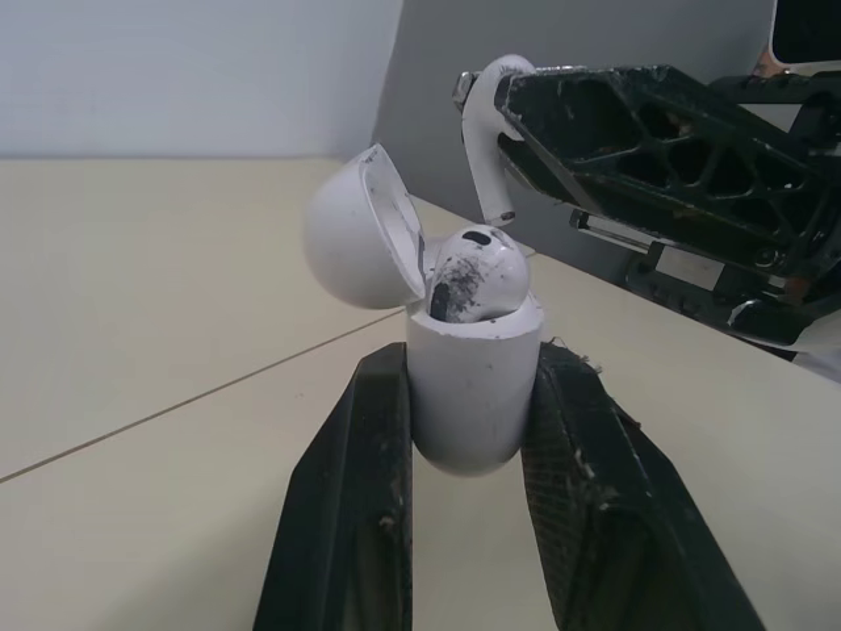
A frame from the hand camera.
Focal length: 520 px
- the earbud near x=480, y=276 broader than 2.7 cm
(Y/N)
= N
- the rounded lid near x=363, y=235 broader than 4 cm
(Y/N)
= N
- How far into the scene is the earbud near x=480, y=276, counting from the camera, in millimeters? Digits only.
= 71
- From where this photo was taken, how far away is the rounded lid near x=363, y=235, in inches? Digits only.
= 2.7
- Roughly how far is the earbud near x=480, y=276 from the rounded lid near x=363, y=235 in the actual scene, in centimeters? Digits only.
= 1.7
